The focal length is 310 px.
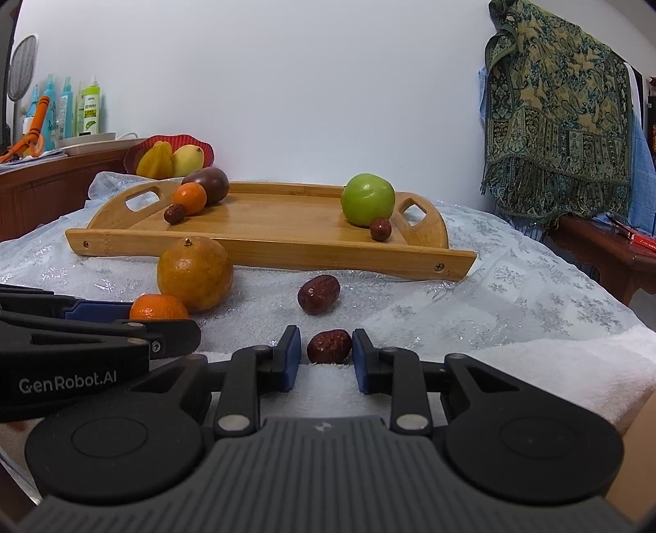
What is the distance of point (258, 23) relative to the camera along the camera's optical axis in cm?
61.3

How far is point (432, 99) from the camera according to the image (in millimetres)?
687

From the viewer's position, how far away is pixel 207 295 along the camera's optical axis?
0.18 meters

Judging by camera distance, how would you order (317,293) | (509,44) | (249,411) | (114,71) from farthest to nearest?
(114,71) > (509,44) > (317,293) > (249,411)

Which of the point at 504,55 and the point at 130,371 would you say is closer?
the point at 130,371

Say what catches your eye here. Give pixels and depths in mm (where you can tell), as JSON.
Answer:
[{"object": "wooden tray", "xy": [263, 249], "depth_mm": 228}, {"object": "white towel", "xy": [532, 360]}, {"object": "red date", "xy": [329, 346], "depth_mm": 134}]

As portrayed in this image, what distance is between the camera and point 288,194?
0.46 metres

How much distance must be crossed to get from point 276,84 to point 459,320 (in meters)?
0.73

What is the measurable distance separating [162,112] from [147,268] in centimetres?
72.2

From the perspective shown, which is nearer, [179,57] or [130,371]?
[130,371]

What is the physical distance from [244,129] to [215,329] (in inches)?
27.40

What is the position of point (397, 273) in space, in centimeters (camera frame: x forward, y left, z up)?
(23.6, -5.7, -0.9)

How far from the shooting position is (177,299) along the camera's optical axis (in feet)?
0.54

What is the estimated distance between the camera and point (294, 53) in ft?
2.14

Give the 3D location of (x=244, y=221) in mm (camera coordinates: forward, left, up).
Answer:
(326, 89, 46)

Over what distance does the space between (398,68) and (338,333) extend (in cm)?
76.9

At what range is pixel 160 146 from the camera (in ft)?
1.69

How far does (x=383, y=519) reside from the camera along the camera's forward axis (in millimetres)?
33
